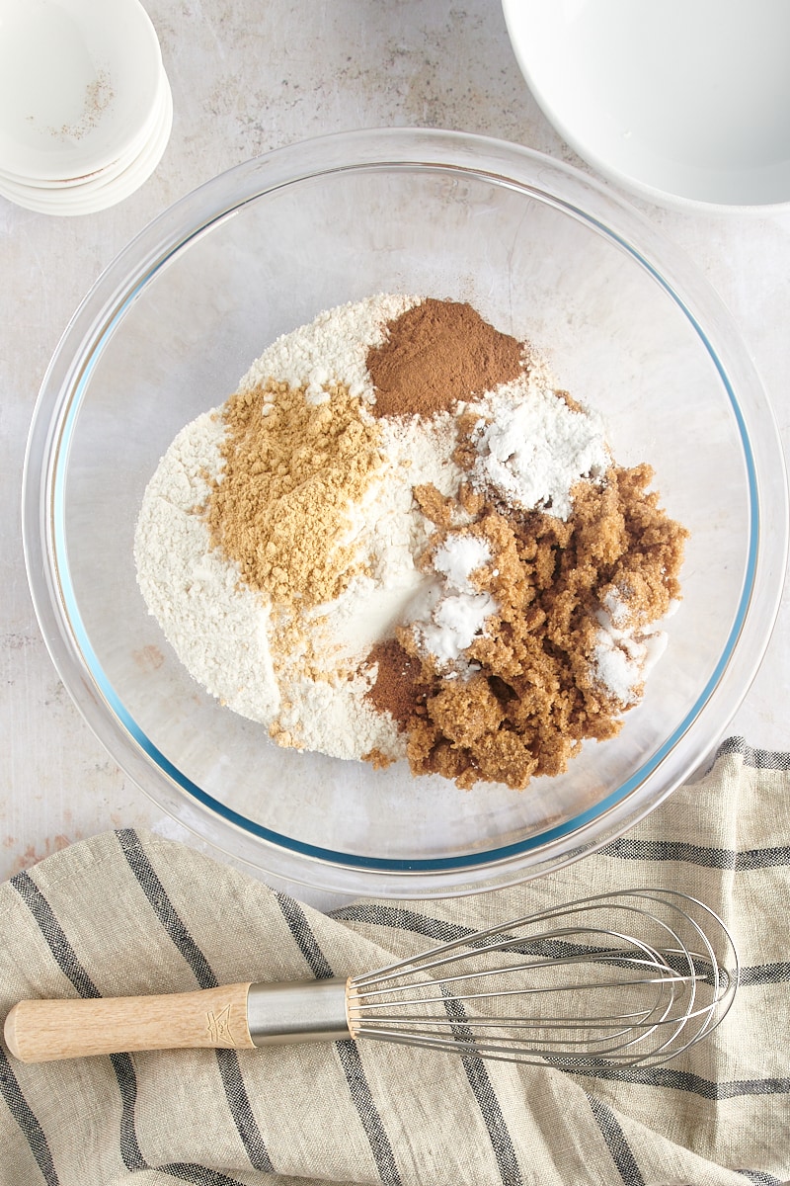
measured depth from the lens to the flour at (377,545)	39.9 centimetres
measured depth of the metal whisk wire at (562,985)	43.8 centimetres
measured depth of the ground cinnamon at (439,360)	40.4 centimetres
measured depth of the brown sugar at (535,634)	39.9 centimetres
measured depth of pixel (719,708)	41.8 centimetres
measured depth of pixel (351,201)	43.6 centimetres
